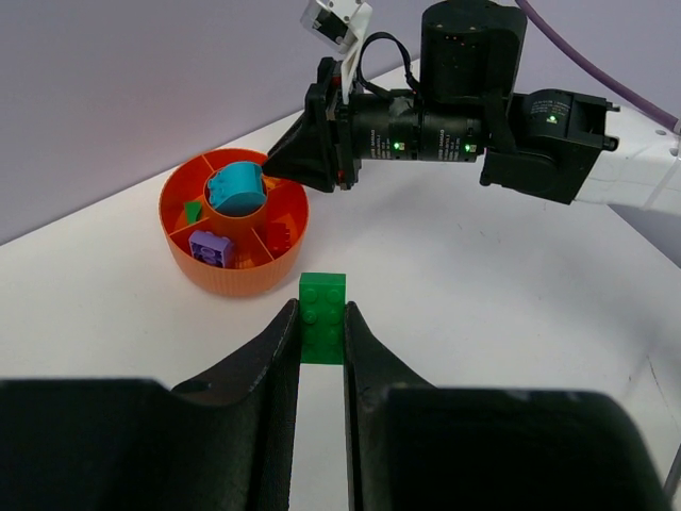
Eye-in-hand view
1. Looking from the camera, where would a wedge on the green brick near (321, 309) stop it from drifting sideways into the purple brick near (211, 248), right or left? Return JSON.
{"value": "left"}
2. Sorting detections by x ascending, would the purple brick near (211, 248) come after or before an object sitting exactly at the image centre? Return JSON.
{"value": "before"}
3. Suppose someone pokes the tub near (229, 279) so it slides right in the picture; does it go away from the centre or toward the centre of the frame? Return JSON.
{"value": "toward the centre"}
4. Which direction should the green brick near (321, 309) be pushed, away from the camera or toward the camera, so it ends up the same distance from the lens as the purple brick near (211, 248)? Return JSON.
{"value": "away from the camera"}
